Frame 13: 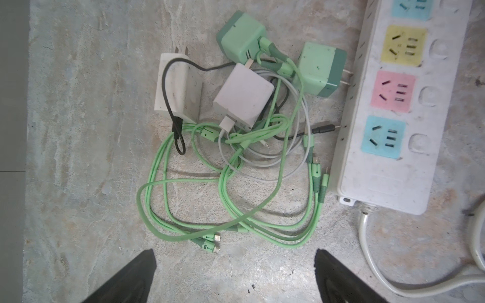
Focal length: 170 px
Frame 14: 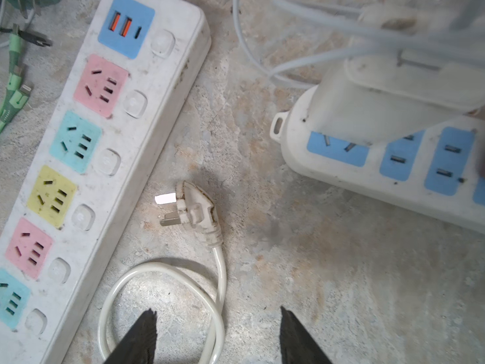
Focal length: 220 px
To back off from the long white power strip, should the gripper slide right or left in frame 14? Right
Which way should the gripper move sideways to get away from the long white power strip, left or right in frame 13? Left
